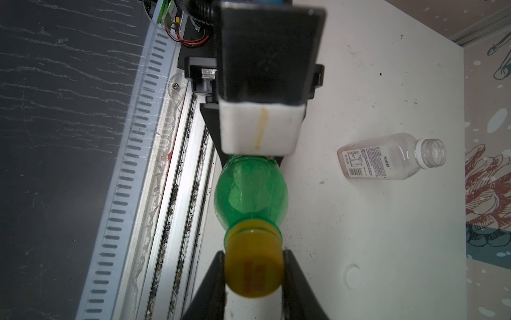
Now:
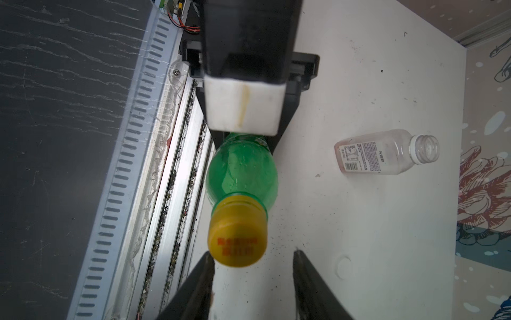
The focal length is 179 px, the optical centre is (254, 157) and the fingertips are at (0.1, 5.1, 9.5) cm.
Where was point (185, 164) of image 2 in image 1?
[186, 177]
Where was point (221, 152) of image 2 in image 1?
[229, 170]
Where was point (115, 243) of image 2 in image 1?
[118, 263]
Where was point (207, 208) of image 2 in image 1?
[215, 226]
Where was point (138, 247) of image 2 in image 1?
[141, 266]
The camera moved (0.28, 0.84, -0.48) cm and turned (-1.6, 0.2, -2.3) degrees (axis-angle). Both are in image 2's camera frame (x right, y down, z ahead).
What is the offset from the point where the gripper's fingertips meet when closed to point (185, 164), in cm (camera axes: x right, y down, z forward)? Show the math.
Same point in image 1: (186, 177)
Lens distortion: small
With the camera's turn undone = (186, 177) rotated by (1.6, -0.2, 2.3) degrees = (185, 169)
Disparity in y = 169 - 164 = 5 px, too small to triangulate
Depth by eye: about 29.4 cm
Right of the camera: about -11.3 cm
Down from the camera: about 1.0 cm
Offset = (right, down, depth) - fingertips = (-11.3, 1.0, 29.4) - (0.1, 5.1, 9.5) = (-11.4, -4.1, 19.9) cm
If I closed now, would that point be between the fingertips? no
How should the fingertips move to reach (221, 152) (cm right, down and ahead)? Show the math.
Same point in image 1: (229, 170)
Lens distortion: small, but non-square pixels can throw off triangulation
Depth by eye: about 12.5 cm
Right of the camera = (x - centre x) * depth / focal length = (221 - 254) * 12.5 / 179 = -2.3 cm
Down from the camera = (y - centre y) * depth / focal length = (152 - 157) * 12.5 / 179 = -0.3 cm
Offset = (right, down, depth) - fingertips = (-2.3, -0.3, 12.5) - (0.1, 5.1, 9.5) = (-2.4, -5.4, 3.0) cm
If I closed now, would that point be between the fingertips? no
